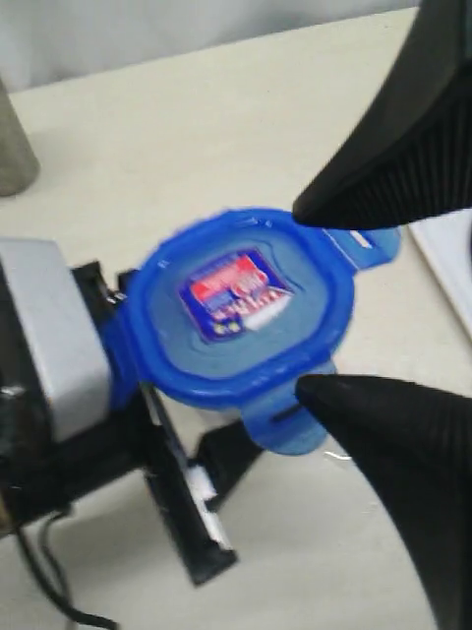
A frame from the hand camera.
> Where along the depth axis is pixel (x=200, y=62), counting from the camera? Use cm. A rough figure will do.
about 57 cm
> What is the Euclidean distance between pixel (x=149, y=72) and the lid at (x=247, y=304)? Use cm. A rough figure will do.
about 49 cm
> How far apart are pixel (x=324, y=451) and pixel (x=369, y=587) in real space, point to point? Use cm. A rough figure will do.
about 9 cm
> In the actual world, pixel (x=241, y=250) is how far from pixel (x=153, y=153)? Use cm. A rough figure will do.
about 36 cm
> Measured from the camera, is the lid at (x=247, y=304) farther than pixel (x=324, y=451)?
no
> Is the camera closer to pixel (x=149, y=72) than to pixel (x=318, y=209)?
no
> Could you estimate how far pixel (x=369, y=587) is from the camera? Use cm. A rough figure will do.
about 31 cm
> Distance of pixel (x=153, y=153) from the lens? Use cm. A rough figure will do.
about 51 cm
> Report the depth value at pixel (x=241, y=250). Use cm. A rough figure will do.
about 19 cm
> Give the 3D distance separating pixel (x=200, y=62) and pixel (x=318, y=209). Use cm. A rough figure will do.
about 54 cm
